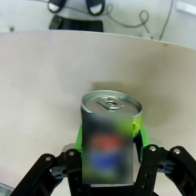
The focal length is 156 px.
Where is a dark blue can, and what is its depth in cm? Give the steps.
Location: (108, 119)
Edges: (82, 136), (133, 137)
Size in the image = sqrt((133 - 82)**2 + (137 - 136)**2) = 51 px
Actual size ~ 3.5 cm
Depth = focal length * actual size / size in the image = 156 * 3.5 / 51 = 10.7 cm
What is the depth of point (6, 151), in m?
0.193
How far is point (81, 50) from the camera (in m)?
0.132
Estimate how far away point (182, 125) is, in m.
0.159
